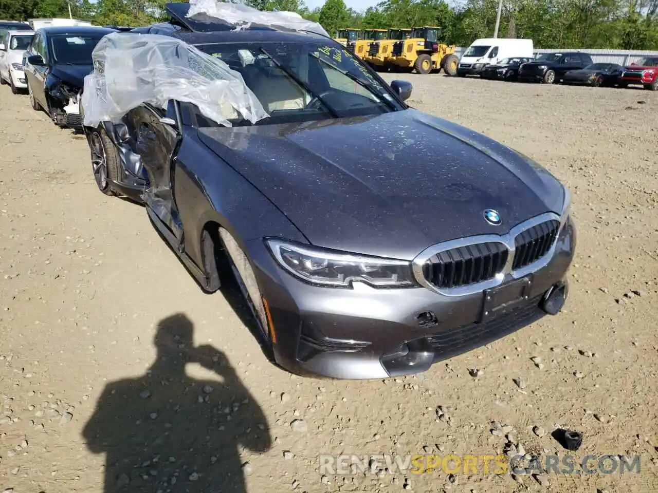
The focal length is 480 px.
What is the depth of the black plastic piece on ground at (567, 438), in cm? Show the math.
Opposite edges: (551, 433), (582, 441)
Physical size ~ 14.6 cm
Size in the image = sqrt((582 - 551)**2 + (441 - 433)**2) = 32 px
Distance = focal length * physical size / size in the image = 480 * 14.6 / 32 = 219.0 cm
